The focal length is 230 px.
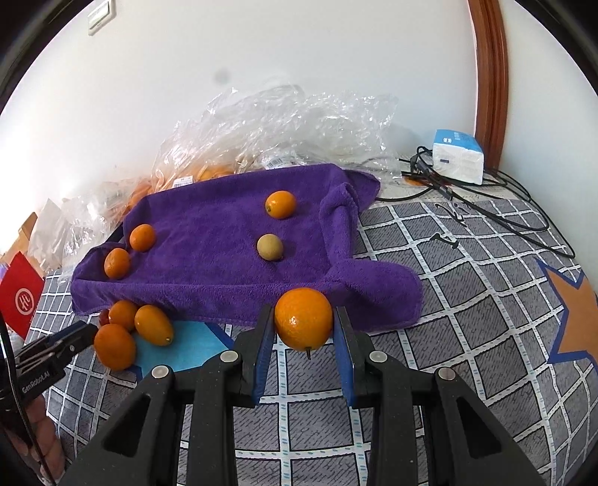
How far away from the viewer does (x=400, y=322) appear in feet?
0.481

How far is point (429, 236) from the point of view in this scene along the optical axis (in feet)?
0.669

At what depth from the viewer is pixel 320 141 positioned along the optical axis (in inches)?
13.52

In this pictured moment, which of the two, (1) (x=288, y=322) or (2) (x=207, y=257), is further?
(2) (x=207, y=257)

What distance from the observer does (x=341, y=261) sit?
0.153 meters

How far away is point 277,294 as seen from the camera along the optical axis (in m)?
0.144

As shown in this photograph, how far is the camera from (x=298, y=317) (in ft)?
0.335

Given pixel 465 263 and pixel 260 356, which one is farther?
pixel 465 263

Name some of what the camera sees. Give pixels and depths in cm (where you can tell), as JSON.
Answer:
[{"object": "blue-white tissue pack", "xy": [458, 157], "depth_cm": 27.6}, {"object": "purple towel", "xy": [209, 243], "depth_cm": 24.8}, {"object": "yellow-brown fruit", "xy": [270, 247], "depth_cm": 19.9}, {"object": "red card", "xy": [19, 299]}]

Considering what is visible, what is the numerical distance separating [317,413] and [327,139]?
368 mm

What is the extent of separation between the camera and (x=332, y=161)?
33.4cm

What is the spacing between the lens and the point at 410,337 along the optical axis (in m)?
0.140

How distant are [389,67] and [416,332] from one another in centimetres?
44.6

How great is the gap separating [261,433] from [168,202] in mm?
350

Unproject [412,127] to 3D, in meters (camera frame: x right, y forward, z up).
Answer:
(0.223, 0.387, 0.262)

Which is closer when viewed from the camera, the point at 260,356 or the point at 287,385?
the point at 260,356

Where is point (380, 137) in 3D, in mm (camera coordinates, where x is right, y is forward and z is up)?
(127, 334, 195)

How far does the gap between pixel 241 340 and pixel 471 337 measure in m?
0.151
